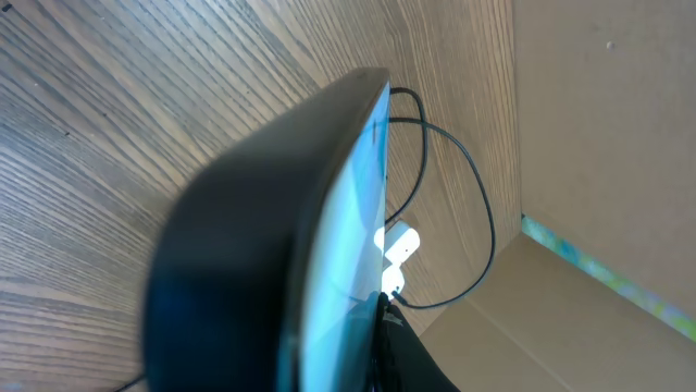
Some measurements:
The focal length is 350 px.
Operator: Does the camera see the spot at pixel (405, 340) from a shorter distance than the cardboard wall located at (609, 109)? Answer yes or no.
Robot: yes
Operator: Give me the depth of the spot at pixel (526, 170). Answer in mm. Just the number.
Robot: 670
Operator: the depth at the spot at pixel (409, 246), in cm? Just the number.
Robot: 51.9
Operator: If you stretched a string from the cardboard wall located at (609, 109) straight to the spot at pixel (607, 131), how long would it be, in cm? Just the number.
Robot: 3.7
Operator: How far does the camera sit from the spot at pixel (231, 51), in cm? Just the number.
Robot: 26.7
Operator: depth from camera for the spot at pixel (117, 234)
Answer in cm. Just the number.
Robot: 28.7
